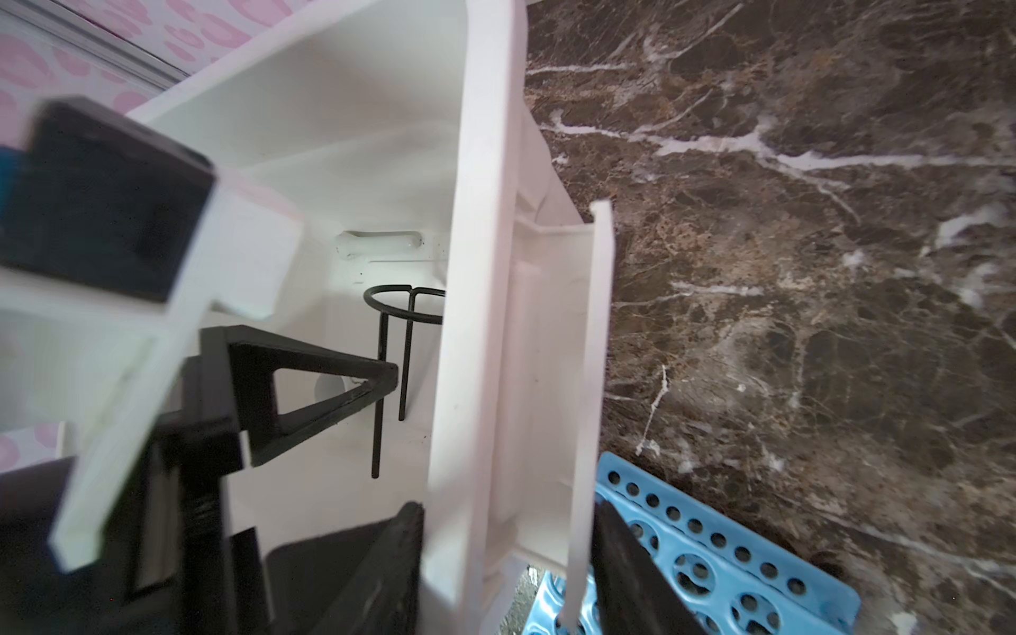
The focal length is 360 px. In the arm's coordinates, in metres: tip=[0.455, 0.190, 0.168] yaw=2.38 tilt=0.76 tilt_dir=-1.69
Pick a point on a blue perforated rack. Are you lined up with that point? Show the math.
Blue perforated rack: at (742, 583)
Spot straight below the gripper: (500, 522)
Error right in the picture ≈ 0.058 m
Error up in the picture ≈ -0.045 m
Picture right, in the arm's axes = (cos(yaw), sin(yaw)) = (cos(2.38), sin(2.38)) = (-0.724, 0.690)
Picture up, in the arm's axes = (-sin(yaw), cos(yaw)) = (-0.690, -0.724)
Move = error right × picture right + error up × picture up = 0.058 × (-0.724, 0.690) + (-0.045) × (-0.690, -0.724) = (-0.011, 0.073) m
Target = tip + move = (0.455, 0.190) + (-0.011, 0.073) = (0.444, 0.263) m
Length of the move = √((-0.011)² + 0.073²) = 0.074 m
Lined up (within 0.02 m)? 0.074 ≥ 0.02, so no
